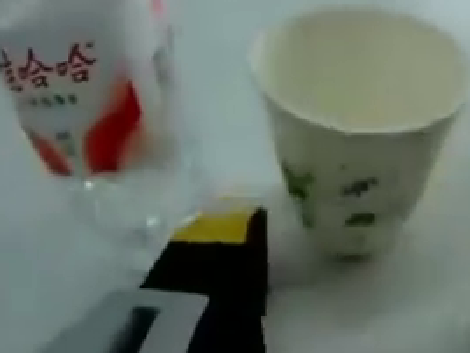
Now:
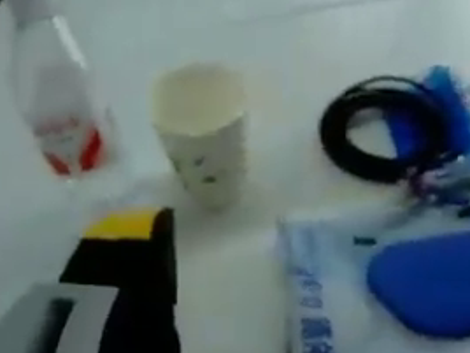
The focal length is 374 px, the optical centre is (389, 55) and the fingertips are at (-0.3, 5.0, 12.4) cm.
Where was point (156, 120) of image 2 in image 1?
[272, 90]
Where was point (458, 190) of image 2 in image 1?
out of view
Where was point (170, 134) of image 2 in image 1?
[300, 118]
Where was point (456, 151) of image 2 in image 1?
out of view
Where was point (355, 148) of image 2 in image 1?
out of view
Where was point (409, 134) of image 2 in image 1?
out of view
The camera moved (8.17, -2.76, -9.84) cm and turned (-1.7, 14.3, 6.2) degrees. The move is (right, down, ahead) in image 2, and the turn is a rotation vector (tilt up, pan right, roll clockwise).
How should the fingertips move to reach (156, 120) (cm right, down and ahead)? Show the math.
Match in image 1: (272, 90)
Lens distortion: too large to triangulate
Depth by eye: about 18.6 cm
Right of the camera: about -13.6 cm
Down from the camera: about 3.8 cm
Offset = (right, down, depth) - fingertips = (-13.6, 3.8, 18.6) - (-0.3, 5.0, 12.4) = (-13.3, -1.2, 6.2) cm
Is that point where the fingertips would close? no
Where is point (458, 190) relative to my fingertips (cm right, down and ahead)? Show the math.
Match in image 1: out of view, so can't triangulate
Depth by eye: about 26.5 cm
Right of the camera: about 5.2 cm
Down from the camera: about 10.2 cm
Offset = (right, down, depth) - fingertips = (5.2, 10.2, 26.5) - (-0.3, 5.0, 12.4) = (5.5, 5.2, 14.1) cm
Is that point where the fingertips would close? no
